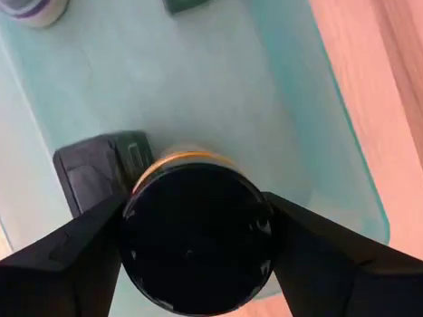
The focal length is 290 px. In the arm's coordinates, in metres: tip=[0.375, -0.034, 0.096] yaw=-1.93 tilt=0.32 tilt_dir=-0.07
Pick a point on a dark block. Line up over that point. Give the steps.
Dark block: at (98, 169)
Where the gripper would land: (195, 208)
Offset right in the image ≈ -0.043 m
Offset up in the image ≈ 0.014 m
Image right, in the arm's axes = (cos(yaw), sin(yaw)) = (cos(-1.93), sin(-1.93)) = (-0.352, -0.936)
Image up, in the arm's axes = (-sin(yaw), cos(yaw)) = (0.936, -0.352)
Move = offset right × image right + offset up × image up = -0.043 × (-0.352, -0.936) + 0.014 × (0.936, -0.352) = (0.028, 0.035) m
Goal = tip + move = (0.375, -0.034) + (0.028, 0.035) = (0.403, 0.001) m
Length of the move = √(0.028² + 0.035²) = 0.045 m
Lined up already (within 0.02 m)? 0.045 ≥ 0.02, so no
